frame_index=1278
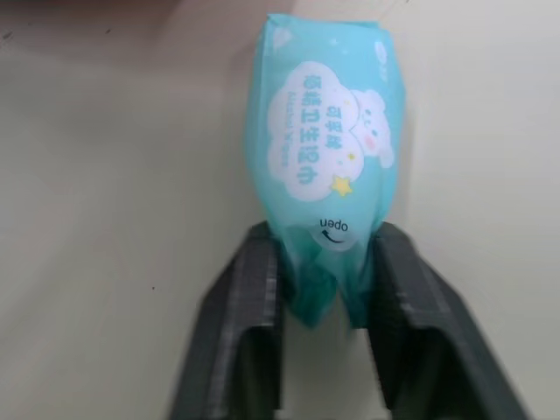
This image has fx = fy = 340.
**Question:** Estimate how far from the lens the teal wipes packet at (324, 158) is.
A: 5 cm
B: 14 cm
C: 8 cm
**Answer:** C

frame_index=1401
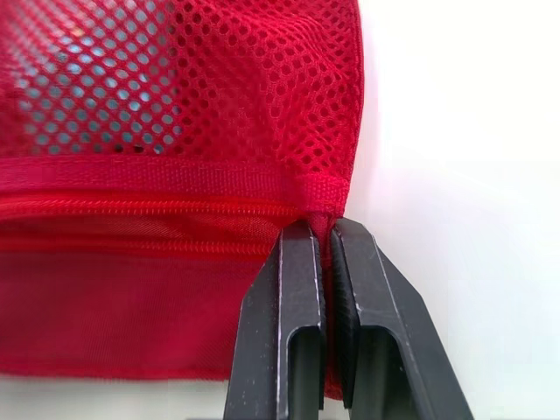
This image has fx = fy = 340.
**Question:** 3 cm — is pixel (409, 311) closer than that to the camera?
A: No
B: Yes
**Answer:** A

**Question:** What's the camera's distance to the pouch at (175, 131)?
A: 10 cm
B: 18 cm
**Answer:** A

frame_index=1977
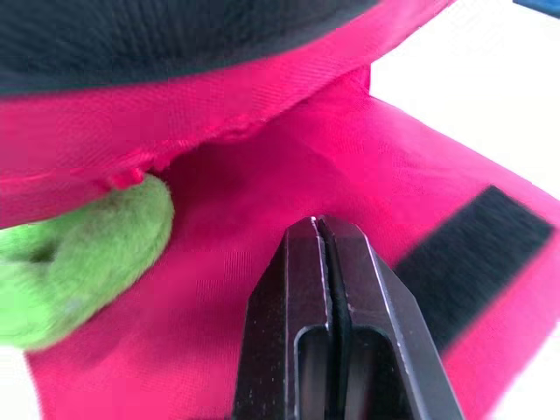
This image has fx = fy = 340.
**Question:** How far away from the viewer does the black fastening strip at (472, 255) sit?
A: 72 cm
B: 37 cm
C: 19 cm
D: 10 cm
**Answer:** D

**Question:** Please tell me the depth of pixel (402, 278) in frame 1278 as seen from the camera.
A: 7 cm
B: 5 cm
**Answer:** A

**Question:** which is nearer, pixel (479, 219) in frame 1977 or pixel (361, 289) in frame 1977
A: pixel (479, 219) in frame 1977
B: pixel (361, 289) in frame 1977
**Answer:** B

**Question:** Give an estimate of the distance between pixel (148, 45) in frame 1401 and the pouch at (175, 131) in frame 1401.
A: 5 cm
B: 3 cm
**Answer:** B

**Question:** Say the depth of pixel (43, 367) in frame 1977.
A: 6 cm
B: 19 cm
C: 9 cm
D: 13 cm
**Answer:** C

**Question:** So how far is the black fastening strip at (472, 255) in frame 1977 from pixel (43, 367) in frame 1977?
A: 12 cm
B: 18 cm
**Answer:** A

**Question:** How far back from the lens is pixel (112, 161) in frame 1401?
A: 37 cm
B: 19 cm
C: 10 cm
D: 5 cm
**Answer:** C

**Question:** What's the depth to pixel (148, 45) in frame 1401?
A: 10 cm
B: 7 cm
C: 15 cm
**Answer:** A

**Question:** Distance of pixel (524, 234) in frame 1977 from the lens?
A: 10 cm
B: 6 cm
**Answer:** A

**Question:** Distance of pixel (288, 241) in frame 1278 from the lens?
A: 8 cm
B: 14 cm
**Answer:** A

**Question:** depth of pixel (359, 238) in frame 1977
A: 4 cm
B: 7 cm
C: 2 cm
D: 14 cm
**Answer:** B

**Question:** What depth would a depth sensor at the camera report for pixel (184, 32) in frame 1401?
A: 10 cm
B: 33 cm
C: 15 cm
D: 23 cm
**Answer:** A

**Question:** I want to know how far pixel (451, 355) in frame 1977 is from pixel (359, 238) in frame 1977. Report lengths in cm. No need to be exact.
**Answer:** 4 cm

